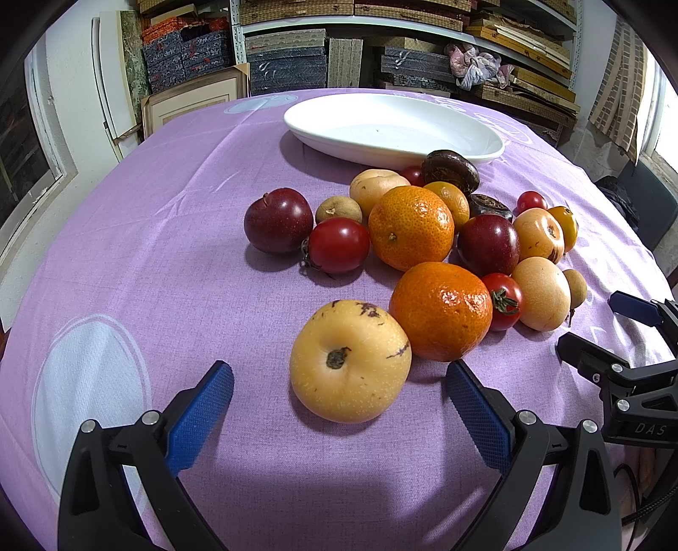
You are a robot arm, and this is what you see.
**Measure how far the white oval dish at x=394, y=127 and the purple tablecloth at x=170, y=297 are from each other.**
32.1 centimeters

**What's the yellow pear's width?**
4.2 centimeters

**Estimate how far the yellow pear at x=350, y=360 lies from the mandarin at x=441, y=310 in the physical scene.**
3.9 centimeters

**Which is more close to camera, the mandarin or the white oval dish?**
the mandarin

